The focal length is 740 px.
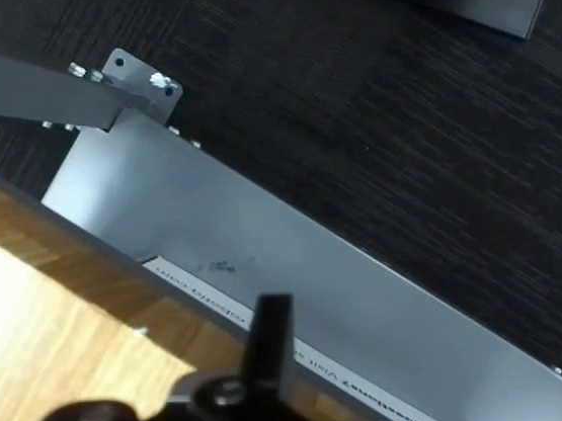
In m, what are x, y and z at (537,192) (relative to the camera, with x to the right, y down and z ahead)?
(0.319, -0.022, 0.899)

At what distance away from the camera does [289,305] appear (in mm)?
146

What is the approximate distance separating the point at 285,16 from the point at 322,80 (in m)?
0.092

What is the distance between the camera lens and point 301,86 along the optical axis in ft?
3.084

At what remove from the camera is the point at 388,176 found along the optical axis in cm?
92.9

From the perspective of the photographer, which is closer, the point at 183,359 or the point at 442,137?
the point at 183,359

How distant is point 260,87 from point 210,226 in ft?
0.610

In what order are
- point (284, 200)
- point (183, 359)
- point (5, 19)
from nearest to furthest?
point (183, 359) → point (284, 200) → point (5, 19)

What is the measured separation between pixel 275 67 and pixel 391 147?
17.6cm

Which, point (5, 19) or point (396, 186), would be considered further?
point (5, 19)

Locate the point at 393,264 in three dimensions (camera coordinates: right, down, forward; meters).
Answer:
(0.144, 0.069, 0.936)

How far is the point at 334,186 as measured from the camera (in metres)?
0.941

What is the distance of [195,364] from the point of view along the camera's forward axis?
199 mm

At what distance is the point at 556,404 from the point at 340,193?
372 mm

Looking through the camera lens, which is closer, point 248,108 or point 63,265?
point 63,265

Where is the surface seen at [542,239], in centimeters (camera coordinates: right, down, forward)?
(32.7, 3.6, 90.1)

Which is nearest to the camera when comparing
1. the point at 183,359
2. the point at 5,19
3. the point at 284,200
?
the point at 183,359

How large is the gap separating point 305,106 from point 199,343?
0.745 m

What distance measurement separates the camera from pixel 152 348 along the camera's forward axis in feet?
0.642

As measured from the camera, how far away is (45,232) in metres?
0.230

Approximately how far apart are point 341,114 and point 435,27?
0.158 meters

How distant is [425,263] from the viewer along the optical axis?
0.929 meters

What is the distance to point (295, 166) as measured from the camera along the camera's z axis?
948 millimetres
